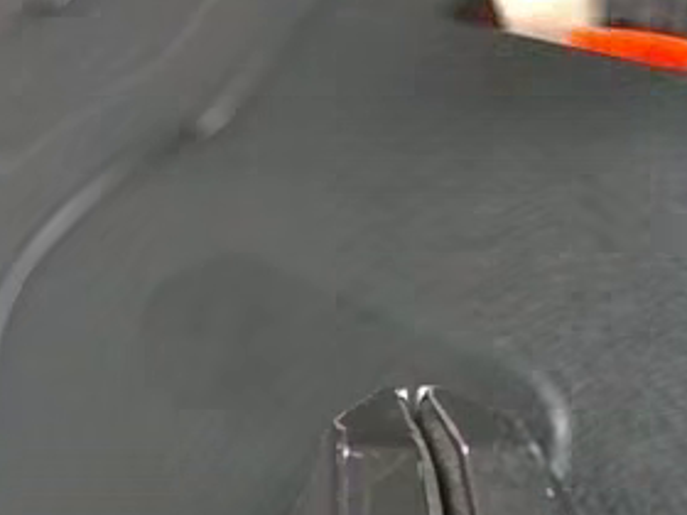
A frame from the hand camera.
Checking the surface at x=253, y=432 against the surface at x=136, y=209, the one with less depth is the surface at x=253, y=432.
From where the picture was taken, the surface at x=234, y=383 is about 12.2 cm away.
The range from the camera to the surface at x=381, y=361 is 11.7 cm.
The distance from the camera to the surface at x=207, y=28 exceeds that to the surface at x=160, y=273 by 3.4 cm.
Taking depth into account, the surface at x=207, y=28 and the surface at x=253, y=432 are 8.4 cm apart.
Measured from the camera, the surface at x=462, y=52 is 15.0 cm away.
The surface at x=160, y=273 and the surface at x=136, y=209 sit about 1.5 cm from each other.
